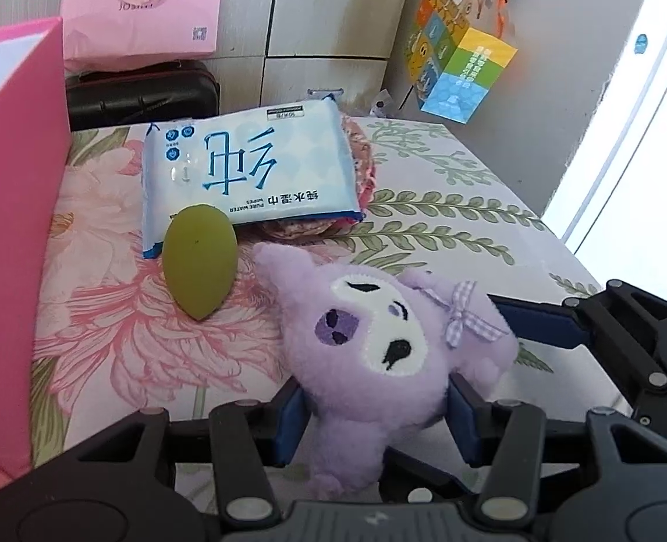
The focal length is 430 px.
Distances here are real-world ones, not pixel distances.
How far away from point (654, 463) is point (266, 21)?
3.410 feet

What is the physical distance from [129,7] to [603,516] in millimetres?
884

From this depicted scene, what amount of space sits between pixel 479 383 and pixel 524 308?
0.150ft

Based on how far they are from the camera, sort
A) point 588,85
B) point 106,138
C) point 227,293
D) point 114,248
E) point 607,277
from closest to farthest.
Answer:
point 227,293, point 114,248, point 106,138, point 588,85, point 607,277

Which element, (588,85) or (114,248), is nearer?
(114,248)

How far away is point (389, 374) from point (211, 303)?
0.344 ft

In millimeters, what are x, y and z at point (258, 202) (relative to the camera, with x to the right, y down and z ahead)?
(-40, -36, 227)

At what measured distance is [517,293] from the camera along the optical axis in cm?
26.6

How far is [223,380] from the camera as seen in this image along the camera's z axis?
189 millimetres

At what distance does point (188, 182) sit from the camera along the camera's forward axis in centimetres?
22.7

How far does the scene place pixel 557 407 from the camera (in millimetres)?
204

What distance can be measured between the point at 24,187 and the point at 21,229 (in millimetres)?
24

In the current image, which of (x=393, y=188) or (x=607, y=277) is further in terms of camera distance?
(x=607, y=277)

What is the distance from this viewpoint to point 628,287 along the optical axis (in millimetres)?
167

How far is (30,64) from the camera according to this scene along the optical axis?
0.17 m

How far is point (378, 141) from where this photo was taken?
386mm

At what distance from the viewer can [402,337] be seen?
144mm

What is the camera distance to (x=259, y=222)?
253mm

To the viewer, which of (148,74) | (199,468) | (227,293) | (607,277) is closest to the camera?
(199,468)

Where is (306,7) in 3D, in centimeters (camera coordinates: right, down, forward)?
(-7.6, -61.7, 88.5)

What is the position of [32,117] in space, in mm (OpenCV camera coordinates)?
(-171, -86, 191)

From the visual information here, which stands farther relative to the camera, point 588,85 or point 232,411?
point 588,85

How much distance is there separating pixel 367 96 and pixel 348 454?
1135 millimetres
